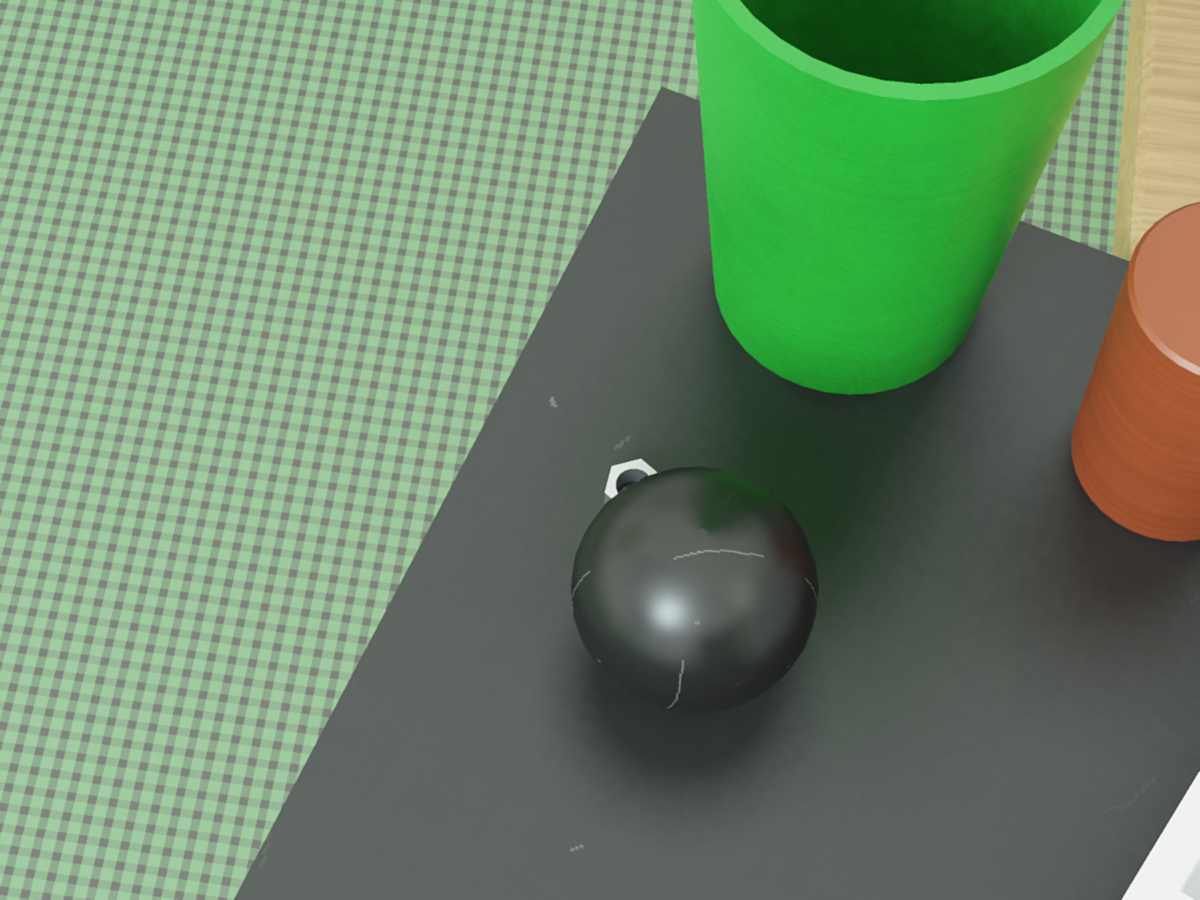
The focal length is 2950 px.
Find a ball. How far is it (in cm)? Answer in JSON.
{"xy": [694, 590], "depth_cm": 48.9}
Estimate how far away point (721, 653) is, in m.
0.49
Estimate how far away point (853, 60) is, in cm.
54.7
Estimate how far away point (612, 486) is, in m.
0.54
